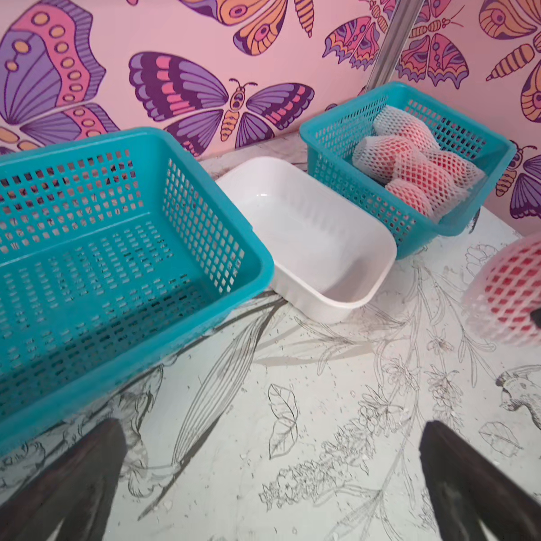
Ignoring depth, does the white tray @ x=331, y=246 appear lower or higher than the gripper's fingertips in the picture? Higher.
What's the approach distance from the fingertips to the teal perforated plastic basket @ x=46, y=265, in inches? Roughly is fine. Approximately 10 inches.
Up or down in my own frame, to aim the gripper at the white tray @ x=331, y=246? Down.
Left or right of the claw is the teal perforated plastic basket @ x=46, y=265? Left.
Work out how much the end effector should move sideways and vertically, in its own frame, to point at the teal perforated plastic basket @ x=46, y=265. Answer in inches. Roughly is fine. Left 11 inches; down 3 inches.
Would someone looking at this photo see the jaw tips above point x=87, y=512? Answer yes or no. Yes.
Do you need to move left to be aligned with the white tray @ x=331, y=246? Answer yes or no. No.
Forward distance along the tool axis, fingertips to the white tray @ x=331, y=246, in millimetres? Approximately 364 millimetres.
